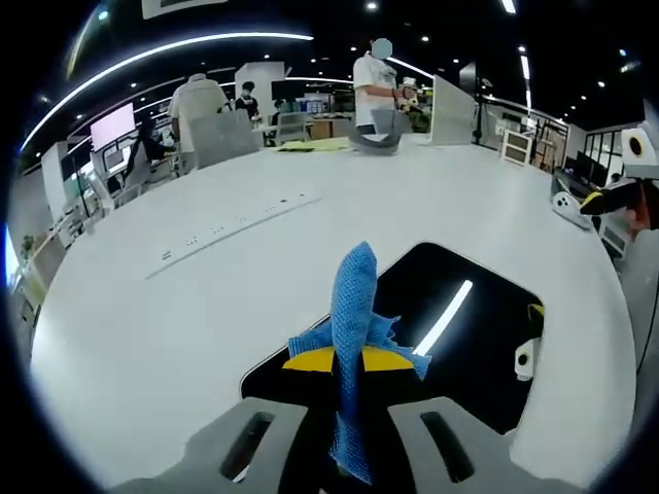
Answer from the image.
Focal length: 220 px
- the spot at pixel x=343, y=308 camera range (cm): 11.3
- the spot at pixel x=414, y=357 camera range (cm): 11.6
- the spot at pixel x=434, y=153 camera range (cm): 69.6
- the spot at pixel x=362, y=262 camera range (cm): 12.7
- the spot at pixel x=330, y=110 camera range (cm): 501.2
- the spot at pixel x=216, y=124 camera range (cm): 106.6
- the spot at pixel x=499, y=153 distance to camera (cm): 105.4
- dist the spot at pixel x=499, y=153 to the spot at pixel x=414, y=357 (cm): 155.5
